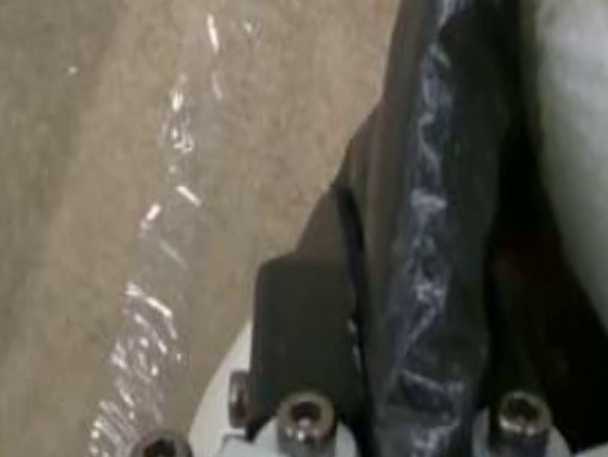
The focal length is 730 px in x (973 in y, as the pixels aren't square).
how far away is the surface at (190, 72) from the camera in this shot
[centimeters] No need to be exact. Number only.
54
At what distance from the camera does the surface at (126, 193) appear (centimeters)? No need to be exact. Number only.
50
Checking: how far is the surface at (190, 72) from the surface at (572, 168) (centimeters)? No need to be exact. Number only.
44
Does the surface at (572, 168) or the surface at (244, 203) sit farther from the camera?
surface at (244, 203)
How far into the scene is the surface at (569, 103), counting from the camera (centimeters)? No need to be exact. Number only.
12
